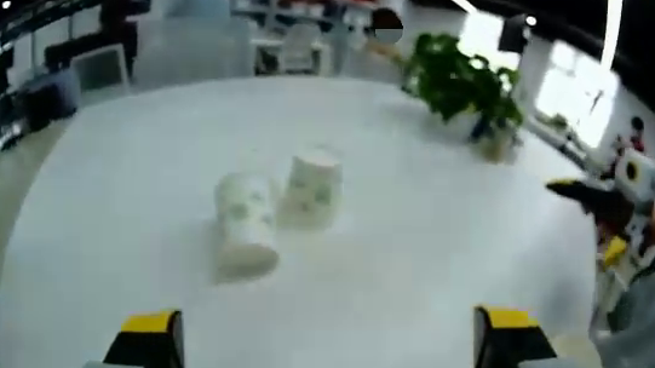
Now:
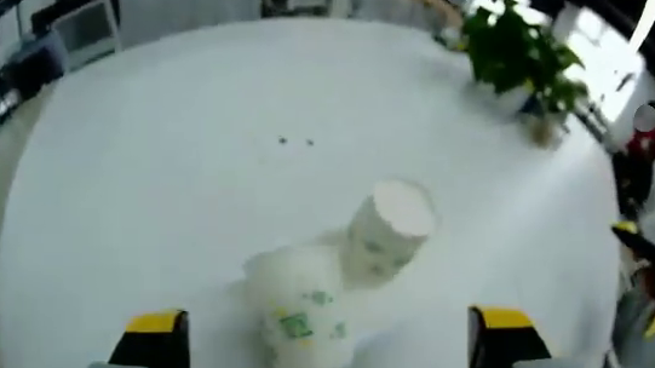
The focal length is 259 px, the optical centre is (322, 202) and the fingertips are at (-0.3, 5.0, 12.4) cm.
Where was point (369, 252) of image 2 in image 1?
[297, 189]
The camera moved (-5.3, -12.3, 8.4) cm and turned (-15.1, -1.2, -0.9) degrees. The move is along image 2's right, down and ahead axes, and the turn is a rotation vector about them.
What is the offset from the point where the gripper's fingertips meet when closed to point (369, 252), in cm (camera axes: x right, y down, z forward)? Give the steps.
In image 1: (297, 189)
Lens distortion: small
Corrected for the turn = (297, 189) rotated by (15.1, 1.2, 0.9) degrees = (302, 118)
Parallax in y = 118 - 252 = -134 px
Pixels from centre = 118 - 202 = -84 px
Depth = (focal length * move down - pixels from centre * move ahead) / parallax = (259 * (-12.3) - (-84) * 8.4) / (-134) = (-3185.7 - (-705.6)) / (-134) = -2480.1 / (-134) = 18.5 cm
Right of the camera ~ 3.5 cm
Down from the camera ~ 3.7 cm
From the fingertips = (right, down, depth) - fingertips = (3.5, 3.7, 18.5) - (-0.3, 5.0, 12.4) = (3.8, -1.3, 6.1) cm
Between the fingers? no
